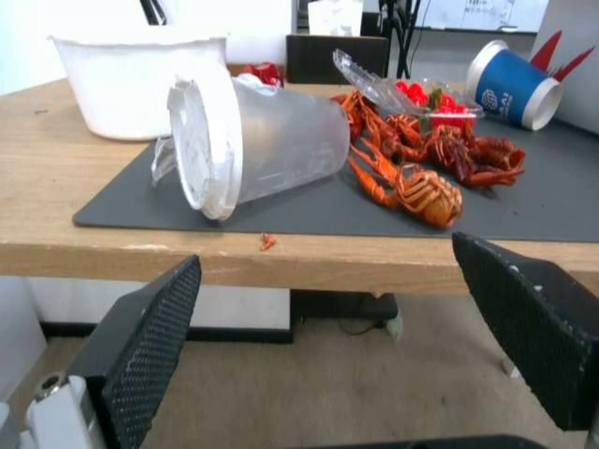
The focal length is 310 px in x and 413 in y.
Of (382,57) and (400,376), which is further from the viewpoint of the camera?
(400,376)

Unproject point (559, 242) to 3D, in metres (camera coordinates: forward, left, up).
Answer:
(0.242, -0.210, -0.008)

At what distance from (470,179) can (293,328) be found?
1.033m

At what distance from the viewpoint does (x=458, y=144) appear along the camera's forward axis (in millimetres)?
326

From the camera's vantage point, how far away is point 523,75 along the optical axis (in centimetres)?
46.4

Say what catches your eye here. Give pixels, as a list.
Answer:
- clear white-lidded plastic cup (249,146)

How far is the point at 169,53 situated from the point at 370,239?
0.277m

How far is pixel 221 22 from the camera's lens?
28.84 inches

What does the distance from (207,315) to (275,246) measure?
104.9cm

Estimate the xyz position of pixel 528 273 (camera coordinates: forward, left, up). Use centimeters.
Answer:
(8.3, -6.4, -0.9)

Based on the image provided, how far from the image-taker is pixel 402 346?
1210 mm

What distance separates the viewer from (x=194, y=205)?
238mm

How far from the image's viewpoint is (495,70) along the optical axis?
1.603 ft

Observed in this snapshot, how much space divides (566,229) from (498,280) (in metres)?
0.236

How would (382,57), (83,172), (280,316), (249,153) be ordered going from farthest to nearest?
(280,316)
(382,57)
(83,172)
(249,153)

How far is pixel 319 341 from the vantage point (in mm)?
1220

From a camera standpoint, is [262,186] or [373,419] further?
[373,419]

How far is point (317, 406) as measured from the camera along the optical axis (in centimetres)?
103.0
